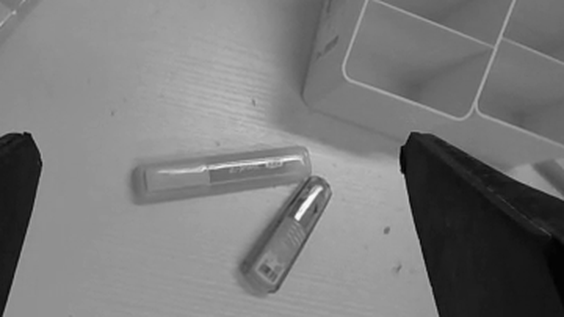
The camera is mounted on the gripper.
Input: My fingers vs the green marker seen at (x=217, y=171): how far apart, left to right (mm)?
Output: 11 left
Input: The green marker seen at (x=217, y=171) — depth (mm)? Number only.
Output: 397
